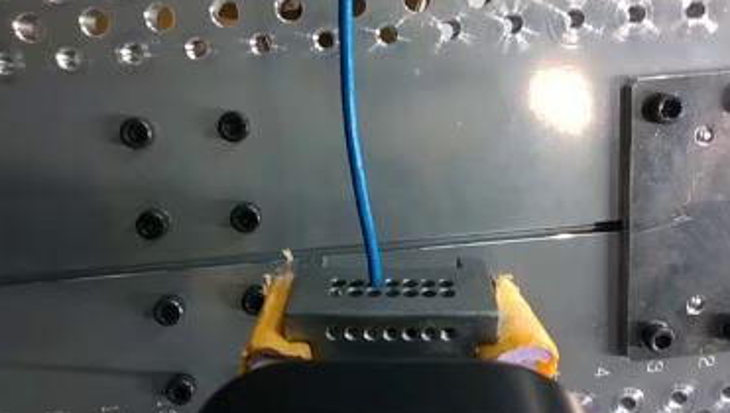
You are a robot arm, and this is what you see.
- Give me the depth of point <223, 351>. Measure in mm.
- around 212 mm
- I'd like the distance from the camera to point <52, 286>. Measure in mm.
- around 205 mm
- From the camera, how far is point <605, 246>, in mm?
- around 207 mm
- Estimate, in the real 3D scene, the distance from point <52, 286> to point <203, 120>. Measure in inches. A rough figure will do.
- around 3 in
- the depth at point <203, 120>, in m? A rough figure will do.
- around 0.19 m
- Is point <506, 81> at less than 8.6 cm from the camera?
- no
